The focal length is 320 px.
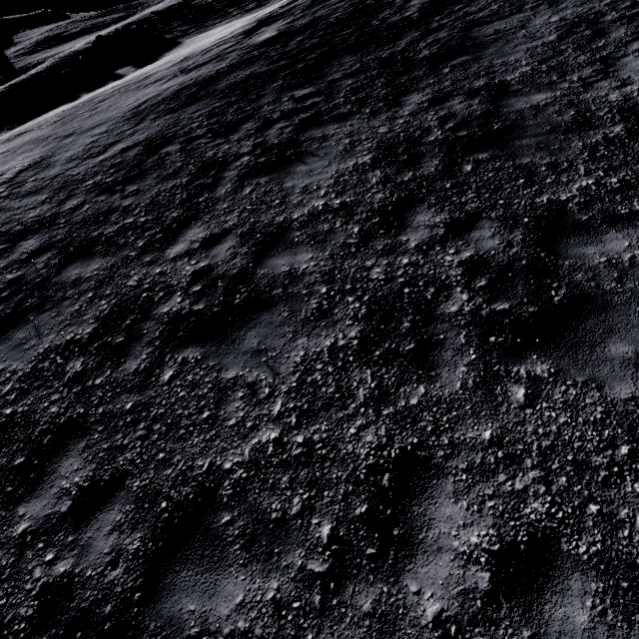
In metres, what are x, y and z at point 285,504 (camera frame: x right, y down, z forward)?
(-0.33, 1.79, 3.09)

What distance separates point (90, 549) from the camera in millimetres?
3188

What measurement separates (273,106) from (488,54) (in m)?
5.50

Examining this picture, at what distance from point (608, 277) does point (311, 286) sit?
3697mm

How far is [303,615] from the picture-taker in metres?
2.60

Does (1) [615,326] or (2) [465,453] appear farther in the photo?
(1) [615,326]

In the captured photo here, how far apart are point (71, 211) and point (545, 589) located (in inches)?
405

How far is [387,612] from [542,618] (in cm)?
112

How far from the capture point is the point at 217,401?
152 inches

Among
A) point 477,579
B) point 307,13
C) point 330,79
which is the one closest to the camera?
point 477,579

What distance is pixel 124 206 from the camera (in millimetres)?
7215

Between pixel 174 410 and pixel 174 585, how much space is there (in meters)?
1.71

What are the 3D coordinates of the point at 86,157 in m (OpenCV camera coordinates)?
(-6.88, -4.78, 9.42)

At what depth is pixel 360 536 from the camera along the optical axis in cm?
283

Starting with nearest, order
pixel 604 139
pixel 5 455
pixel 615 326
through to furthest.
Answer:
pixel 615 326, pixel 5 455, pixel 604 139

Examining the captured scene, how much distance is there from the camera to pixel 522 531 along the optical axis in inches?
104

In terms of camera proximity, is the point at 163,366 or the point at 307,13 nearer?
the point at 163,366

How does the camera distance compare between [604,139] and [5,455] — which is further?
[604,139]

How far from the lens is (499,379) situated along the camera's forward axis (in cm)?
339

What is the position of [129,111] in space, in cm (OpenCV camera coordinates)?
(-675, -739, 1134)

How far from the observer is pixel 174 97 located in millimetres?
10961

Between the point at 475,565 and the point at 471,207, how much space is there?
4.59 meters

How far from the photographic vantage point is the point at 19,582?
3.14 m
